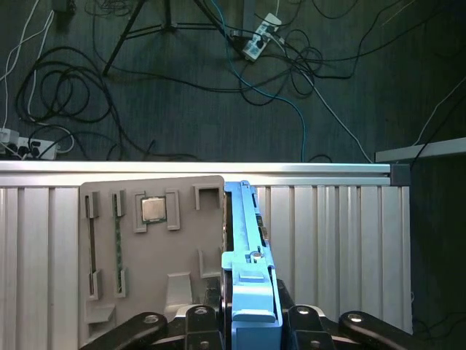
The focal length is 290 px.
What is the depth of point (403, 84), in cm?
149.1
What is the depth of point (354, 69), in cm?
144.1
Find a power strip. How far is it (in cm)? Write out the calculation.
Location: (256, 45)
Endpoints: (247, 58), (275, 17)
Apparent size = sqrt((275 - 247)**2 + (58 - 17)**2) = 50 px
True size ~ 24.1 cm
Distance from the camera = focal length * true size / apparent size = 290 * 24.1 / 50 = 139.8 cm
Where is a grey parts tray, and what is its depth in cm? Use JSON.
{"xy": [151, 232], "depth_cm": 41.7}
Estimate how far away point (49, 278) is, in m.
0.40
